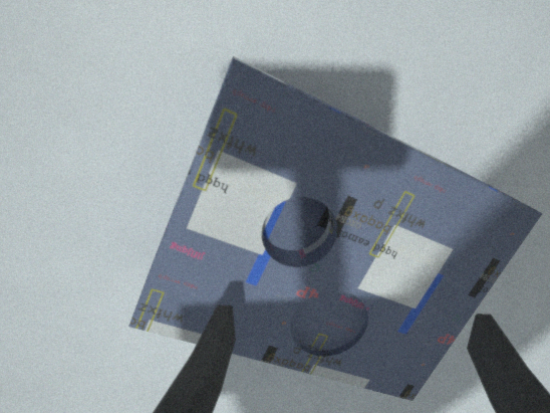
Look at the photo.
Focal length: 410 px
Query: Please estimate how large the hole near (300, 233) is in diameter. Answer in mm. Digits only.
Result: 24
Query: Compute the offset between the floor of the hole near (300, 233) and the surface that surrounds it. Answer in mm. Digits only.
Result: 12
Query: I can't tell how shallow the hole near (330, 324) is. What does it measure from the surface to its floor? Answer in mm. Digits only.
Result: 3
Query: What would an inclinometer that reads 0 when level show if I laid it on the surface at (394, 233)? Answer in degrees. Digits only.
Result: 0
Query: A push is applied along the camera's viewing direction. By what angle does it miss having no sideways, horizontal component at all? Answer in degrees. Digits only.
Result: 21
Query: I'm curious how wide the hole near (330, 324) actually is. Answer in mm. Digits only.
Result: 28
